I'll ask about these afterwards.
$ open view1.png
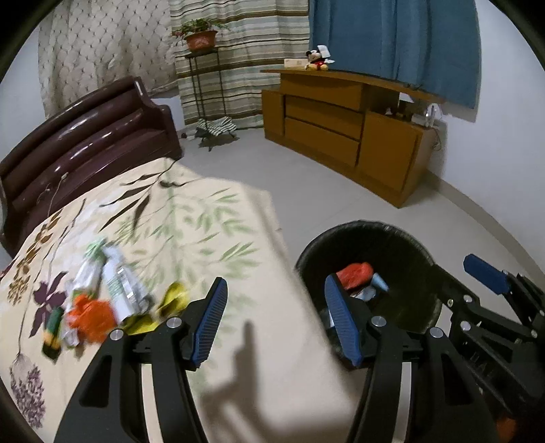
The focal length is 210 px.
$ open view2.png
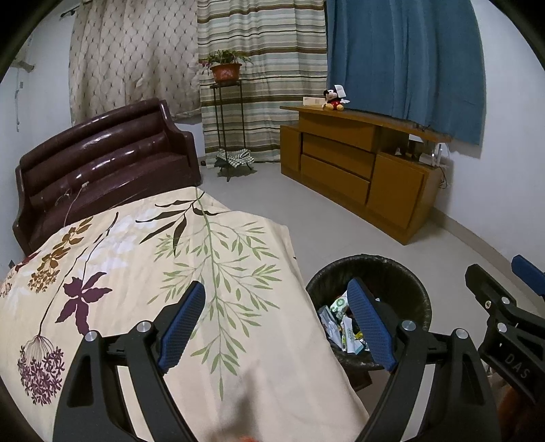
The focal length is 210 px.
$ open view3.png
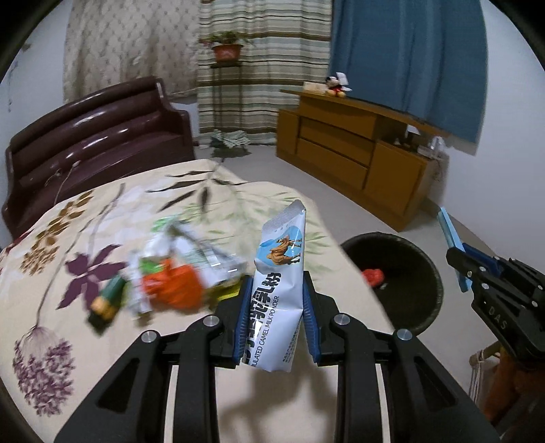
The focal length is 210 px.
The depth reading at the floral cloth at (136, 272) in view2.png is 25.4 centimetres.
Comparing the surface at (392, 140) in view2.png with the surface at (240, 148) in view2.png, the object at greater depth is the surface at (240, 148) in view2.png.
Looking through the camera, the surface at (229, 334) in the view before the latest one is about 18.9 centimetres away.
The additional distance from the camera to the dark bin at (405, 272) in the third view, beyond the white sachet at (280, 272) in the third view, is 30.6 centimetres.
